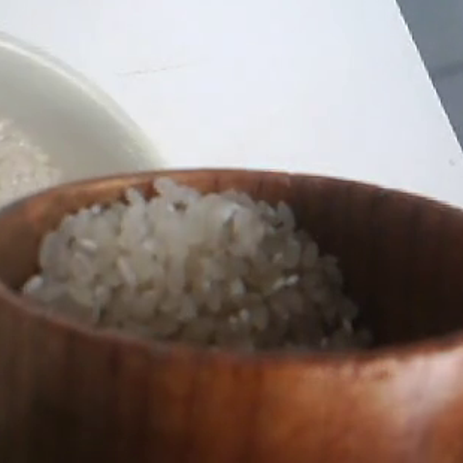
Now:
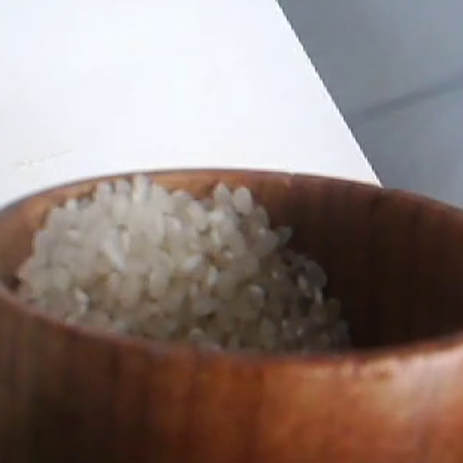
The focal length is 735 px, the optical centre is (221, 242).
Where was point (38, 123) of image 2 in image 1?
[153, 33]
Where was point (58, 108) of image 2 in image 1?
[171, 21]
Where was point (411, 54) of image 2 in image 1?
out of view
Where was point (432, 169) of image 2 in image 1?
out of view
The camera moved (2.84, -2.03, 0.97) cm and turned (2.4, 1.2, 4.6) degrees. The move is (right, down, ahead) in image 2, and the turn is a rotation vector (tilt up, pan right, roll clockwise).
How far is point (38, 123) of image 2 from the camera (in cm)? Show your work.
In image 1: (153, 33)
Lens distortion: small
With the camera's turn undone = (153, 33) rotated by (-2.4, -1.2, -4.6) degrees = (123, 72)
Disparity in x = 123 - 38 = 85 px
Pixels from centre = 123 - 221 = -98 px
Depth = (focal length × move right - pixels from centre × move ahead) / disparity = (735 × 2.84 - (-98) × 0.97) / 85 = (2087.4 - (-95.06)) / 85 = 2182.46 / 85 = 25.7 cm
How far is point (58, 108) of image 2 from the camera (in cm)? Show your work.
In image 1: (171, 21)
Lens distortion: small
With the camera's turn undone = (171, 21) rotated by (-2.4, -1.2, -4.6) degrees = (140, 59)
Disparity in x = 140 - 58 = 82 px
Pixels from centre = 140 - 221 = -81 px
Depth = (focal length × move right - pixels from centre × move ahead) / disparity = (735 × 2.84 - (-81) × 0.97) / 82 = (2087.4 - (-78.57)) / 82 = 2165.97 / 82 = 26.4 cm
